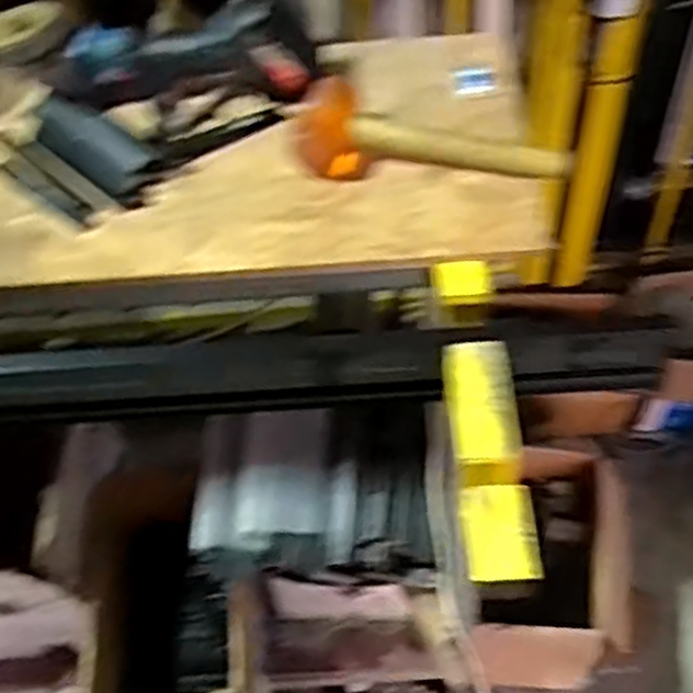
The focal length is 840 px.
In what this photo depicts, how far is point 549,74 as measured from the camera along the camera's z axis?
138.4 centimetres

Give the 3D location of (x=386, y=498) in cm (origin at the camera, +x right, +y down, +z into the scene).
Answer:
(5.5, 20.6, 113.5)

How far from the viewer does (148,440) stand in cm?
137.1

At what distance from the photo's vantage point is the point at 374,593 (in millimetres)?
1265

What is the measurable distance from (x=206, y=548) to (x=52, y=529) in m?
0.223

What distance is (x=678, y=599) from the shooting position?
5.158ft

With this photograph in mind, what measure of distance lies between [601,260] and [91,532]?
1.100 m

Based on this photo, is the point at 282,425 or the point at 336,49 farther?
the point at 282,425

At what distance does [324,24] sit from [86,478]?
2.384ft

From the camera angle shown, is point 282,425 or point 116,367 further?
point 282,425

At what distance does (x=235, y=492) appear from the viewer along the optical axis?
45.44 inches

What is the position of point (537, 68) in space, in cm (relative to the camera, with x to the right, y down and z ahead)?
(32.0, -46.4, 140.1)

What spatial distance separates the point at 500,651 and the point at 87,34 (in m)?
1.031

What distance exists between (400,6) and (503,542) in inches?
36.58

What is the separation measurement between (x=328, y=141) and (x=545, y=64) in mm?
655

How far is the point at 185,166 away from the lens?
931 millimetres

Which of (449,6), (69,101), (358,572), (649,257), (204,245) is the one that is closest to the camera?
(204,245)

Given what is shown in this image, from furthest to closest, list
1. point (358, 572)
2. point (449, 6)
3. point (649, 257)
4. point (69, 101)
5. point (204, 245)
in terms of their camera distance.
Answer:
1. point (649, 257)
2. point (449, 6)
3. point (358, 572)
4. point (69, 101)
5. point (204, 245)

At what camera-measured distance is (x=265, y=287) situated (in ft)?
2.979

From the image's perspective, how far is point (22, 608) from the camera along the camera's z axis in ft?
4.086

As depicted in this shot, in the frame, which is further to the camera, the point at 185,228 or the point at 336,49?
the point at 336,49

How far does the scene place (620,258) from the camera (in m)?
1.703

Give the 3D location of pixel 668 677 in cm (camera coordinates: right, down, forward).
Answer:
(60.6, 62.3, 153.7)
